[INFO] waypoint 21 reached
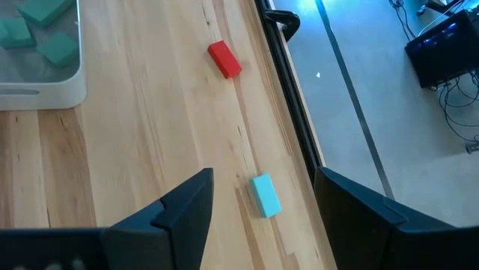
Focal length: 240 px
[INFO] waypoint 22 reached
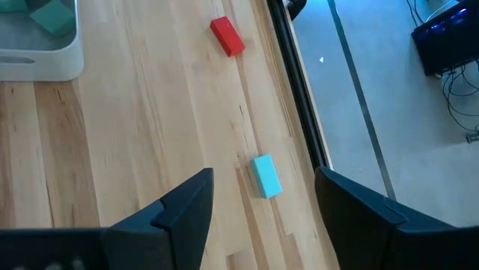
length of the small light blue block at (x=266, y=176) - 6.0 cm
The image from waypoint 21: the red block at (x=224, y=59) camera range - 40.3 cm
